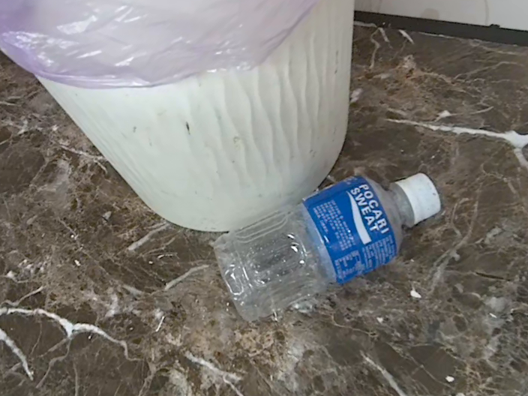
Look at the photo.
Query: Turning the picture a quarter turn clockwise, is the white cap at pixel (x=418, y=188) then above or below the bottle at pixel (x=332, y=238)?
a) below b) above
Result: a
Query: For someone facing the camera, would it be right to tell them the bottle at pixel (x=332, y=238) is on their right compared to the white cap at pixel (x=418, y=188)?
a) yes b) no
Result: a
